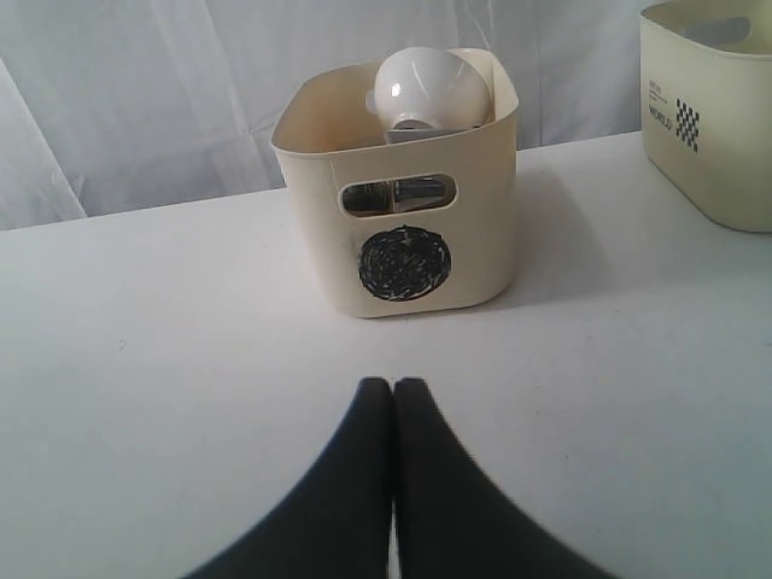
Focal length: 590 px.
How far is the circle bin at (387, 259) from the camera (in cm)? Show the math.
Real size ≈ 15.7 cm
Edge pixels: (292, 203), (515, 170)
Apparent size = √((515 − 292)² + (203 − 170)²) = 225 px
Depth = focal length × real size ÷ apparent size = 590 × 15.7 ÷ 225 = 41.2 cm
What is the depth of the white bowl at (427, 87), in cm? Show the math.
Real size ≈ 10.2 cm
Edge pixels: (374, 88), (486, 88)
Apparent size = 486 − 374 = 112 px
Depth = focal length × real size ÷ apparent size = 590 × 10.2 ÷ 112 = 53.7 cm
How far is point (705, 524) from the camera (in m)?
0.277
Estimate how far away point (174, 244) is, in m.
0.647
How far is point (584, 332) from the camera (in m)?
0.409
